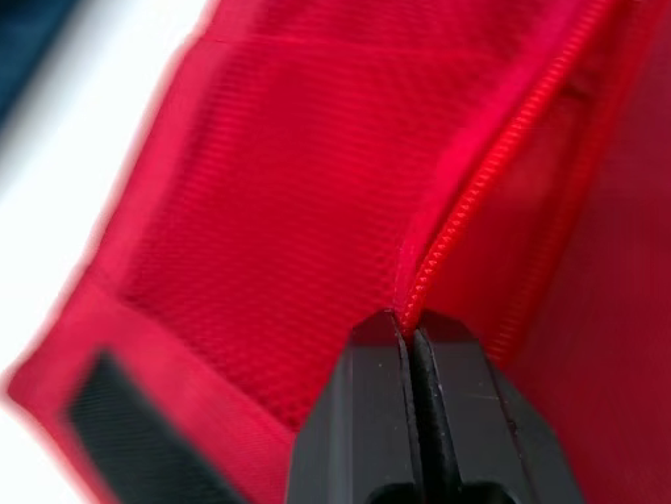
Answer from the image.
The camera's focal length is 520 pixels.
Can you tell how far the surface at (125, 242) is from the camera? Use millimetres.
The camera is 161 mm from the surface at (125, 242).
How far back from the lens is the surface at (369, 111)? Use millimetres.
Depth: 125 mm.
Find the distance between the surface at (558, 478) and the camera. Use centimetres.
It's roughly 5.8 cm from the lens.
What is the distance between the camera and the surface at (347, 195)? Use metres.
About 0.118 m from the camera.
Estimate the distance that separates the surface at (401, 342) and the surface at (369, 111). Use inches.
It comes to 2.6 in.
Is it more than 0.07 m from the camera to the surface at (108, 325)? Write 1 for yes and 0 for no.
1
